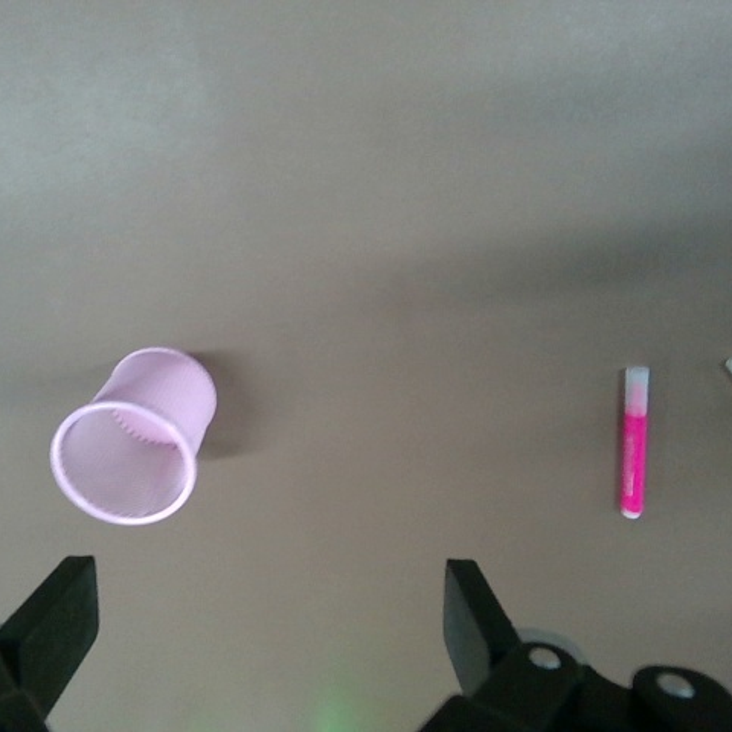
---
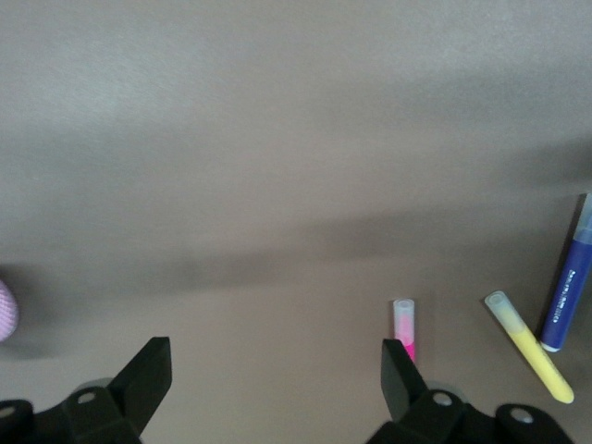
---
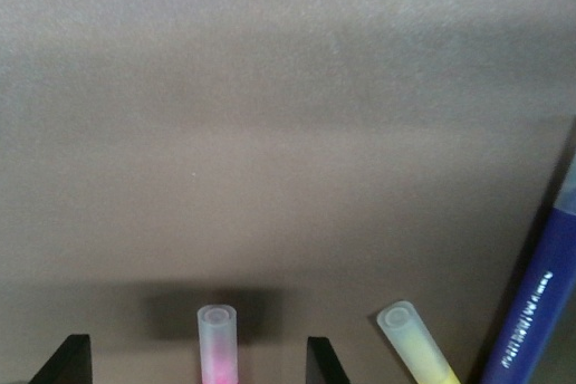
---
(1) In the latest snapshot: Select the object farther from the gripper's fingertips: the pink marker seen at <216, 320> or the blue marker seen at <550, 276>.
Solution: blue marker
